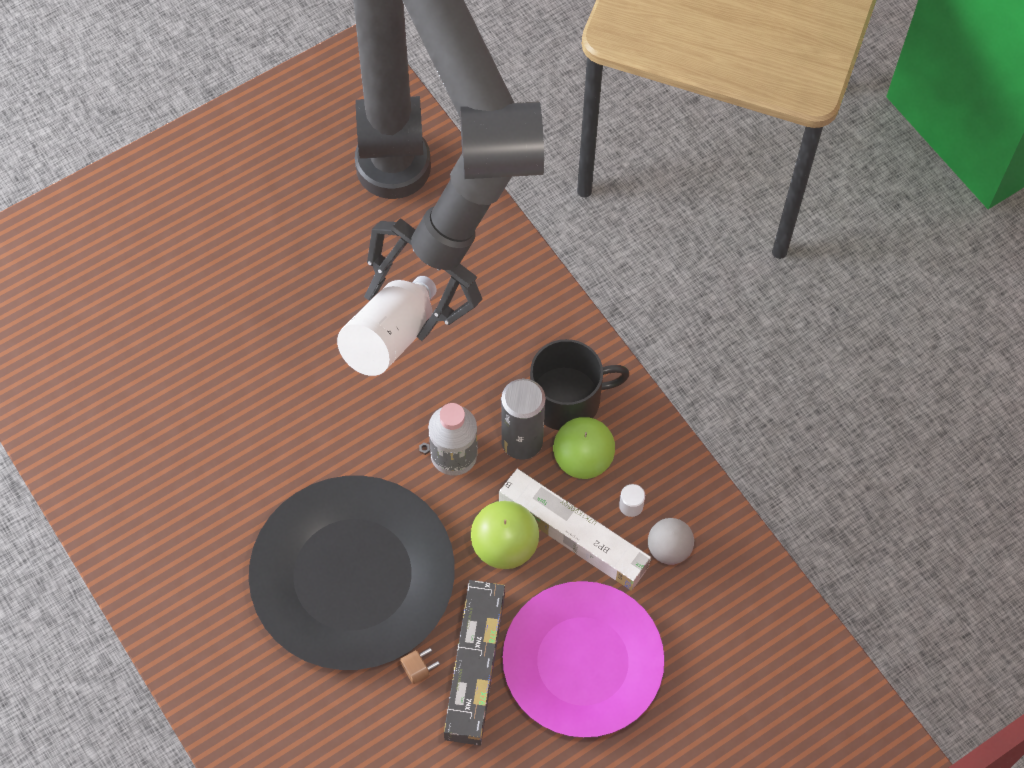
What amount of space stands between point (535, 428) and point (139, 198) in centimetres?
66.1

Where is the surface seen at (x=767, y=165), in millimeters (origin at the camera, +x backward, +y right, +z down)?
(-3492, 482, -412)

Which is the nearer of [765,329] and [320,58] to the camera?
[320,58]

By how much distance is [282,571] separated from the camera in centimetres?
227.2

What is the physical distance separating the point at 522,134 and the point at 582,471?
520mm

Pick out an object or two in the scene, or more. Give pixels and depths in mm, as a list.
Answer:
- ball (671,541): 2243 mm
- box (474,663): 2194 mm

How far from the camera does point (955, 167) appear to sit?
347.1cm

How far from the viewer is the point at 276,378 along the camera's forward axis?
2.40m

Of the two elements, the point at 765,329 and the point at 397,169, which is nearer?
the point at 397,169

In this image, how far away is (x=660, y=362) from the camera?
3.31 metres

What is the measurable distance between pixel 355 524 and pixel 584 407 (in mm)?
320

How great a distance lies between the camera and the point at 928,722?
119.25 inches

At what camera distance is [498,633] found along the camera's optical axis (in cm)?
223.7

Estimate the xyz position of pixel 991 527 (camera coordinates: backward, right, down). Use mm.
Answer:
(-3178, 823, 246)

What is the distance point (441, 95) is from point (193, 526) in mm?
1471

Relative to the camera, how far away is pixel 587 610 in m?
2.25

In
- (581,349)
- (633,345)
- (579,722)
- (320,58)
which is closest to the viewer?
(579,722)

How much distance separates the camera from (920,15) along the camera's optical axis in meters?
3.31
